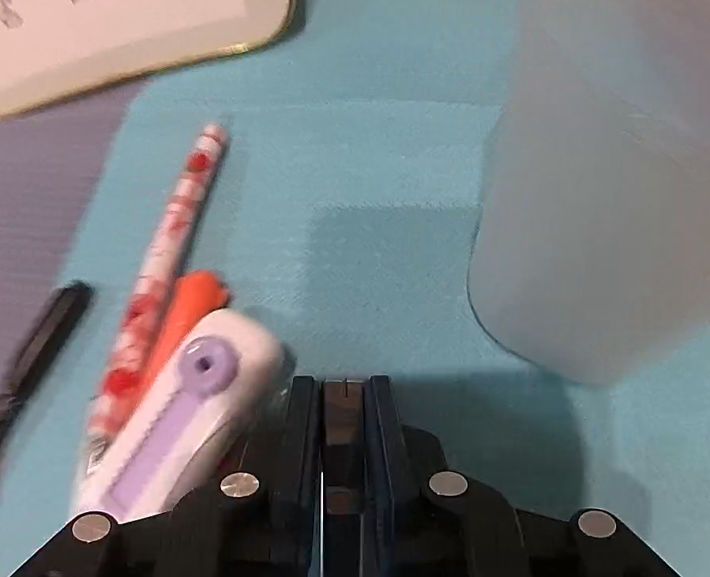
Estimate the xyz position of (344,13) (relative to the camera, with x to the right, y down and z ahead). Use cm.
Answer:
(-0.4, -13.6, 21.4)

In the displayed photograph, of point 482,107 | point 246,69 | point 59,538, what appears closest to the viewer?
point 59,538

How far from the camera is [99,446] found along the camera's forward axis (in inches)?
4.62

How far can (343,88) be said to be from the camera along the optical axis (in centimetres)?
18.9

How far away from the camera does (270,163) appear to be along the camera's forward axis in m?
0.174

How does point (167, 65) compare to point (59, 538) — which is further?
point (167, 65)

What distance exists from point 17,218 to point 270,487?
174 mm

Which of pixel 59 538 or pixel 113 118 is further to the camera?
pixel 113 118

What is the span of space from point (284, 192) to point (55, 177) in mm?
110

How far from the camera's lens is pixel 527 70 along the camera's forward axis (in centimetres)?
7.3

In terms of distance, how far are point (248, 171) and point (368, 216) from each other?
0.162 feet

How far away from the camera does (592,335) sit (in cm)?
10.6

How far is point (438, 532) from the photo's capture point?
2.92 inches

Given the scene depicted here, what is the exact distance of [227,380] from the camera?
0.371ft

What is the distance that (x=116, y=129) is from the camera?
7.50 inches

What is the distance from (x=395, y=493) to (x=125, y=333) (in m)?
0.094

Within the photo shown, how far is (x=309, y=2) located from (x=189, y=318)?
0.180m

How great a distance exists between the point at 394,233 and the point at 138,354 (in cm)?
8.9

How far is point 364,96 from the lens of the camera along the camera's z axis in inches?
7.32

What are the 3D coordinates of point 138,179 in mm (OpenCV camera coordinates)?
(-86, -43, 177)

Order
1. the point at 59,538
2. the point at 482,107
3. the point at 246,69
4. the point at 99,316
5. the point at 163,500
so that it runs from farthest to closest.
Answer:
the point at 246,69, the point at 482,107, the point at 99,316, the point at 163,500, the point at 59,538

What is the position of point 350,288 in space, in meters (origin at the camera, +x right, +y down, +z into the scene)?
(-0.001, 0.000, 0.151)

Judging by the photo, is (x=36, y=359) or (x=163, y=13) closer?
(x=36, y=359)
